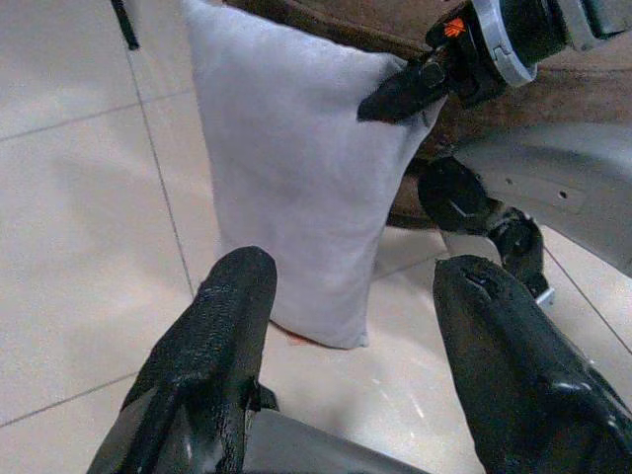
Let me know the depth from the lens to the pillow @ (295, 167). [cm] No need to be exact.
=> 40
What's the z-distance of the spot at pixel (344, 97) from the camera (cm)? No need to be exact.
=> 35
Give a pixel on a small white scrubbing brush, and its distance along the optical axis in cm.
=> Not found
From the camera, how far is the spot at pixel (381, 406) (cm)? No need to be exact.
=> 58
